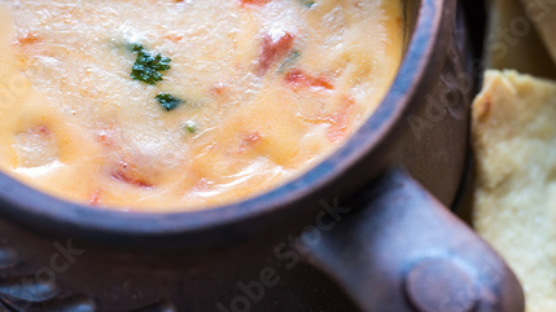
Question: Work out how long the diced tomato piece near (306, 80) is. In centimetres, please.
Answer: 1.1 centimetres

